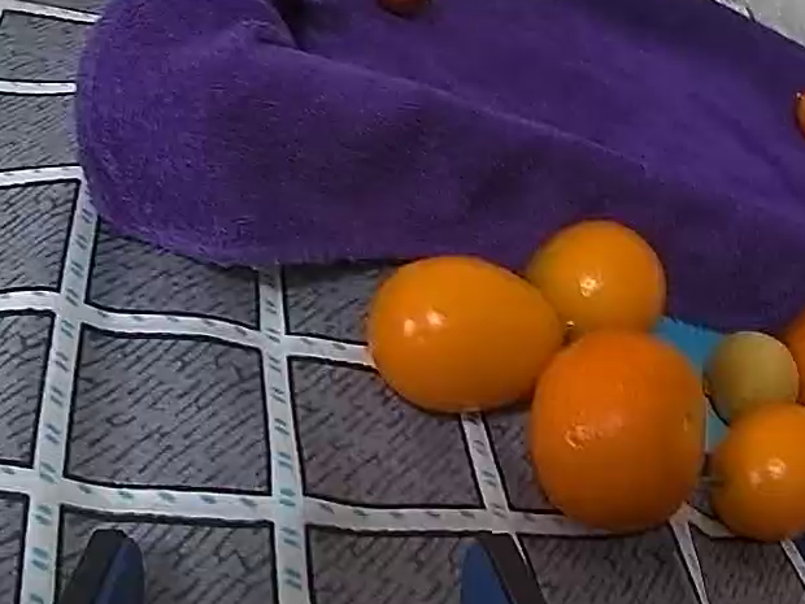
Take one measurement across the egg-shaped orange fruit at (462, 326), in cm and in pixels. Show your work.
True size ≈ 3.2 cm
Edges: (413, 403), (501, 266)
Apparent size = √((501 − 413)² + (403 − 266)²) = 163 px
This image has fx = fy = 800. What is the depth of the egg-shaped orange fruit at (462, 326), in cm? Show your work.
Depth = focal length × true size / apparent size = 800 × 3.2 / 163 = 15.7 cm
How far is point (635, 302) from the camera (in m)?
0.165
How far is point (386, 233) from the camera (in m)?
0.177
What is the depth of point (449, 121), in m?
0.168
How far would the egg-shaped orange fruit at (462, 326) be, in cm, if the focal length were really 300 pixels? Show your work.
Depth = focal length × true size / apparent size = 300 × 3.2 / 163 = 5.9 cm
